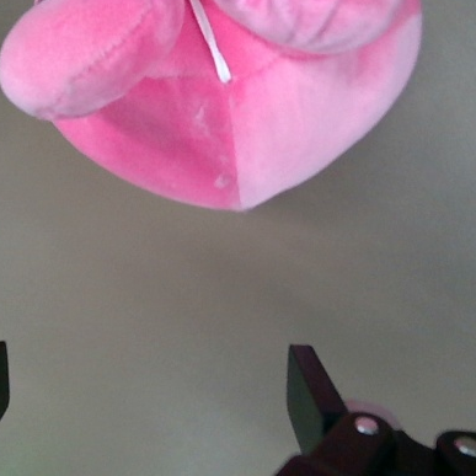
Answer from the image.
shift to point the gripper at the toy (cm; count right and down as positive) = [2, -11]
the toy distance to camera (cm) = 15
